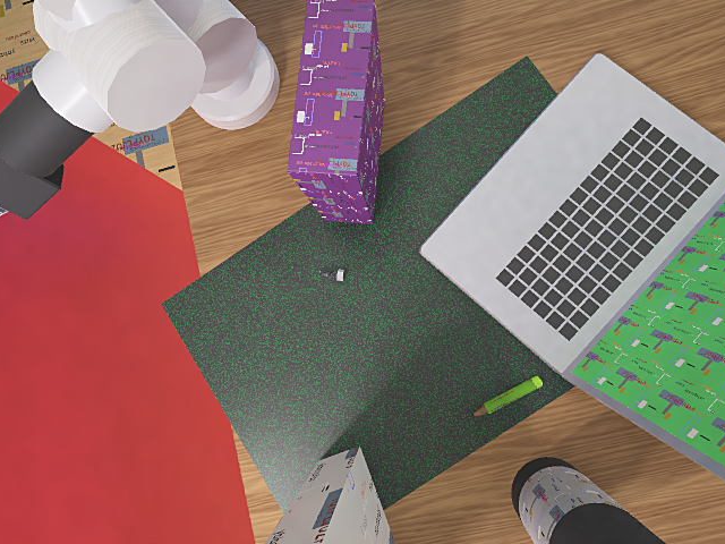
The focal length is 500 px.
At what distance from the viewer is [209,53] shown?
0.515m

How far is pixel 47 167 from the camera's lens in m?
0.460

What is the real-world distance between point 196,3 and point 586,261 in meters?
0.510

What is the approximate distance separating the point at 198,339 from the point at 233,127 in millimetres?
285

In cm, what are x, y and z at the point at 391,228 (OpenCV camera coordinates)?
(3.6, -5.6, 63.7)

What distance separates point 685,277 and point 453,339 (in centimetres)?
26.1

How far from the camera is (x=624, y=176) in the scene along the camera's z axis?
607mm

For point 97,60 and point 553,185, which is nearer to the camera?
point 97,60

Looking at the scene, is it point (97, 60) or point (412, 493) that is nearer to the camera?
point (97, 60)

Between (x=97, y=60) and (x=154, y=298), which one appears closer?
(x=97, y=60)

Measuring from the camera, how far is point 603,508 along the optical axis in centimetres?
42.6

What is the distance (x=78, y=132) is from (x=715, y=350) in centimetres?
62.1

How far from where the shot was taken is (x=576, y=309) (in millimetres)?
596

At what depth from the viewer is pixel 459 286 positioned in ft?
2.006

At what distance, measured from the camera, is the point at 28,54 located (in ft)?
5.622

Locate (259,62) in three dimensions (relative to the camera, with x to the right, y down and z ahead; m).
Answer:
(-0.134, -0.271, 0.642)

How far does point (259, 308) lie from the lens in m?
0.641
